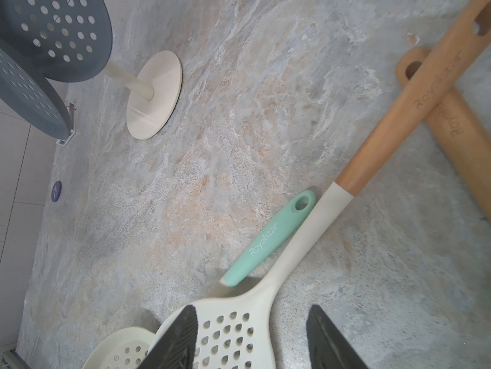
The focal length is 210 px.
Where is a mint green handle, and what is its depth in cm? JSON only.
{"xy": [287, 220], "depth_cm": 18.7}
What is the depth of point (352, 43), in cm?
18.4
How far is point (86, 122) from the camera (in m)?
0.492
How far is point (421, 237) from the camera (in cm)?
13.9
